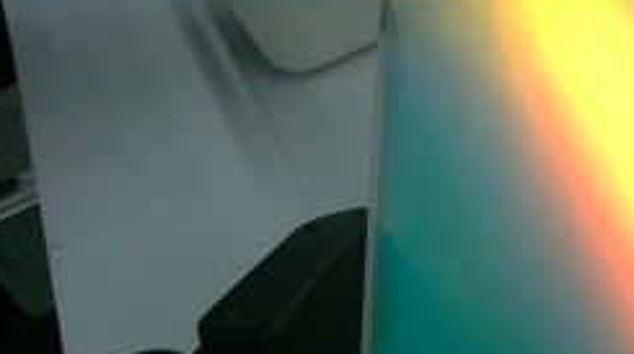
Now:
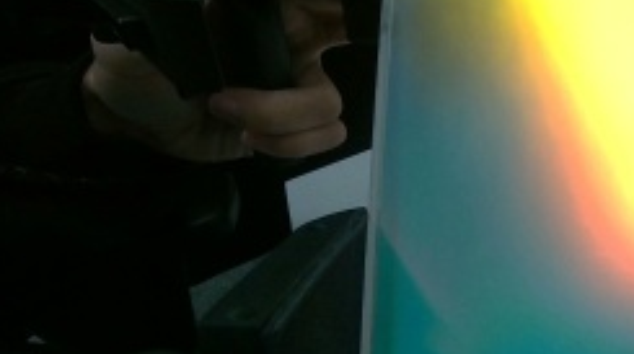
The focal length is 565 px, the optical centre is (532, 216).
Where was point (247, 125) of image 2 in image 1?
out of view
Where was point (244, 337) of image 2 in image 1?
on the gripper
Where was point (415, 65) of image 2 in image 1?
moved
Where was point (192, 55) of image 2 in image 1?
out of view
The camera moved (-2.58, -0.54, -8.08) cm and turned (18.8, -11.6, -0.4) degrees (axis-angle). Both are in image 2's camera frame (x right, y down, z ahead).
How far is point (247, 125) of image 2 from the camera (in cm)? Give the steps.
In image 1: out of view, so can't triangulate
Depth by eye ≈ 23.3 cm
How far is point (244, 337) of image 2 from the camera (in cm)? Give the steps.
In image 1: it moves with the camera, so can't triangulate
Depth by eye ≈ 6.0 cm
